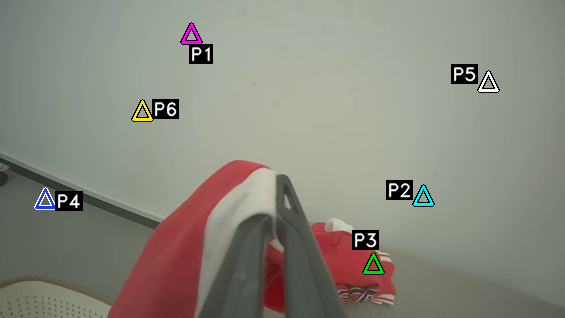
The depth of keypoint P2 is 0.60 m.
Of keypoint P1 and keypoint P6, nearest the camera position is keypoint P1.
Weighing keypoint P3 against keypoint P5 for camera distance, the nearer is keypoint P3.
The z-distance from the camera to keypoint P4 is 0.69 m.
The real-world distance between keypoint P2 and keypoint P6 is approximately 0.85 m.
